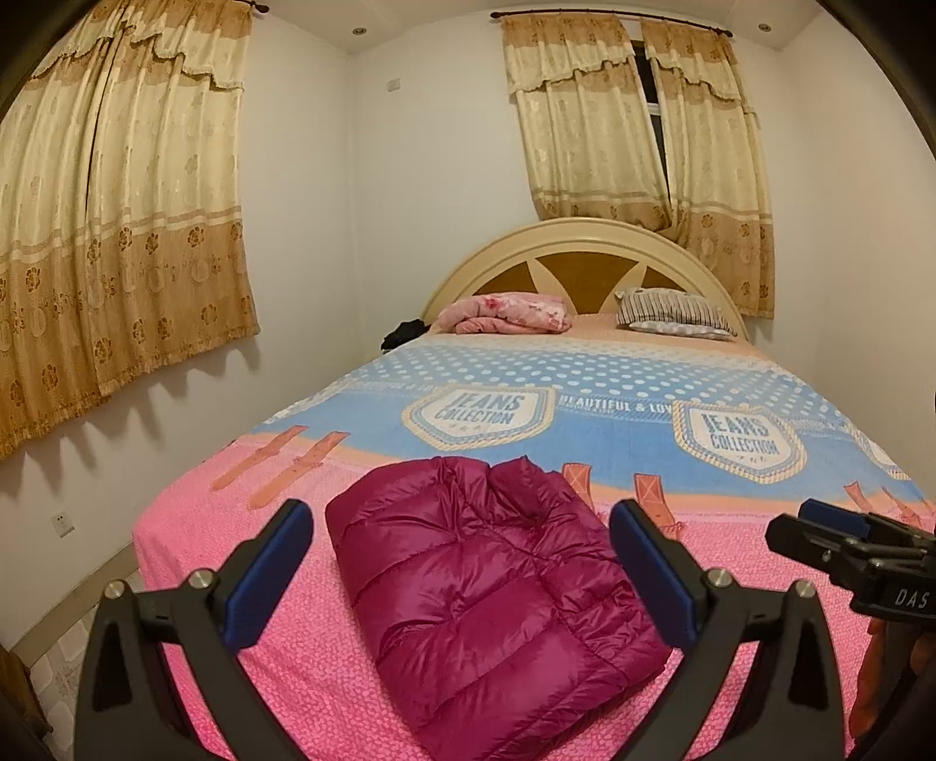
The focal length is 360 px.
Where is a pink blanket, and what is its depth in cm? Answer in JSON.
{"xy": [492, 312], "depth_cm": 150.5}
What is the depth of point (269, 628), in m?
0.28
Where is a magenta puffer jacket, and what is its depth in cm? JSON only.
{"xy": [502, 616], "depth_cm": 22.0}
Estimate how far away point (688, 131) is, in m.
1.26
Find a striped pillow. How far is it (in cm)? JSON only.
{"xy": [642, 305], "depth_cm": 149.8}
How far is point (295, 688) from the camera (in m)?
0.22
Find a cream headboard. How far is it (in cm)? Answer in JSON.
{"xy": [580, 260], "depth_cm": 176.6}
